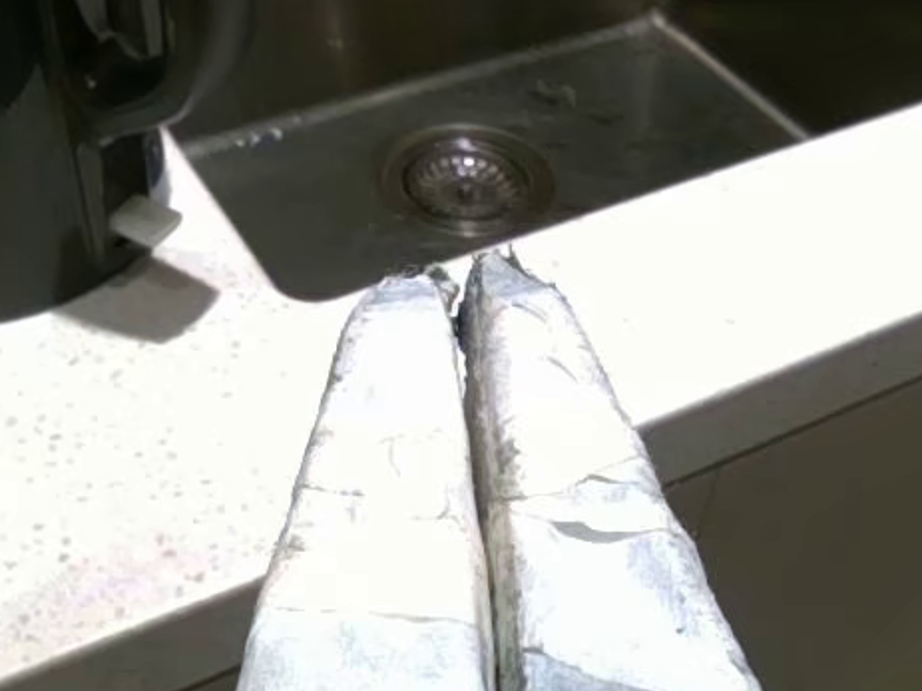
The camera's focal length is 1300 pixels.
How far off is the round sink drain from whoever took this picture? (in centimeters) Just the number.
88.1
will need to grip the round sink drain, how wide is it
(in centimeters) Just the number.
11.4
